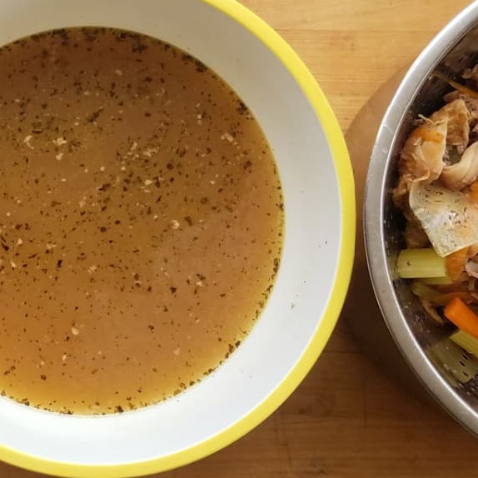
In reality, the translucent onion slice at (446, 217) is 29 mm wide.
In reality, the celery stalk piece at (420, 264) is 14 mm wide.
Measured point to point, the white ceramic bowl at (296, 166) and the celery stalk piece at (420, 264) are 92 mm apart.
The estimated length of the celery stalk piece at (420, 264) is 24 mm.
